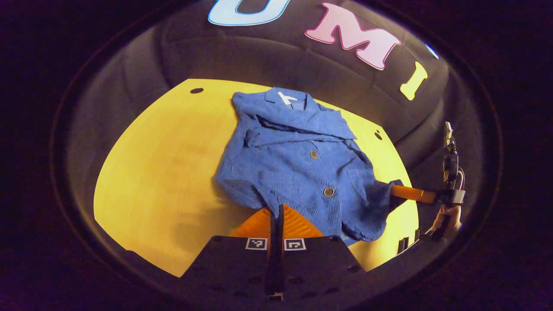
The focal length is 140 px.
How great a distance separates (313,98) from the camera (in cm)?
57.8

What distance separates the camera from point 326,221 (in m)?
0.225

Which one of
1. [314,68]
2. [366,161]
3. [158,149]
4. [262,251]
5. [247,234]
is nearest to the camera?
[262,251]

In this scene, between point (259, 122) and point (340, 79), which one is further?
point (340, 79)

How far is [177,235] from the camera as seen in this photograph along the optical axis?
0.156 meters

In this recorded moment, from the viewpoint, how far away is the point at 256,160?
11.31 inches

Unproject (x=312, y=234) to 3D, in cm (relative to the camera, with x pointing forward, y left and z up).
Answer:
(8.9, -2.8, -6.6)

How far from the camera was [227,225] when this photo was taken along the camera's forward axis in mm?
198

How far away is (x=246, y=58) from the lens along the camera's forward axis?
40.4cm

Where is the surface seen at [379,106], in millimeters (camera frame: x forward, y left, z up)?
(523, -545, 309)

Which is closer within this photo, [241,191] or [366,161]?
[241,191]

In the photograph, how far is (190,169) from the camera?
24.2 centimetres

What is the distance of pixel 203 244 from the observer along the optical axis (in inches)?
6.40

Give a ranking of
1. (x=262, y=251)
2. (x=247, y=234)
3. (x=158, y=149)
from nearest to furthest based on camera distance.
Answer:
1. (x=262, y=251)
2. (x=247, y=234)
3. (x=158, y=149)

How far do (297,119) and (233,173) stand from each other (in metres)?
0.264

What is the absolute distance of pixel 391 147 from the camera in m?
0.537

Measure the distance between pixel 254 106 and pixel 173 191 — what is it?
0.332m

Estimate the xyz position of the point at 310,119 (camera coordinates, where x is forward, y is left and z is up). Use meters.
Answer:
(0.415, -0.110, 0.144)

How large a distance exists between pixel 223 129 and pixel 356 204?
0.389m

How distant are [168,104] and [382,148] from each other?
908 mm

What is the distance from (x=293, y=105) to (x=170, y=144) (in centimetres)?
43.2

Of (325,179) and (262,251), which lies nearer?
(262,251)

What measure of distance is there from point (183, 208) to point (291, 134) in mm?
309
